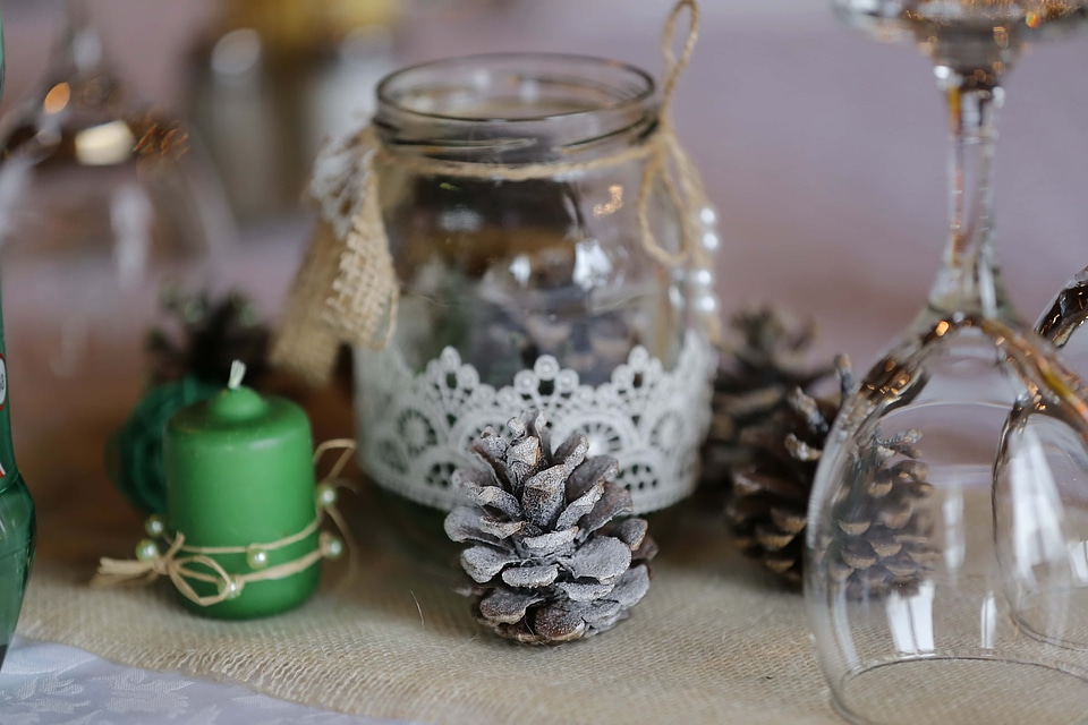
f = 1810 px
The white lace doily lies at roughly 46.3 cm from the camera.
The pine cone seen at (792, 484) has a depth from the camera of 45.6 cm.
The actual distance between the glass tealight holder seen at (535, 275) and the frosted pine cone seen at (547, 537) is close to 7.7 cm.
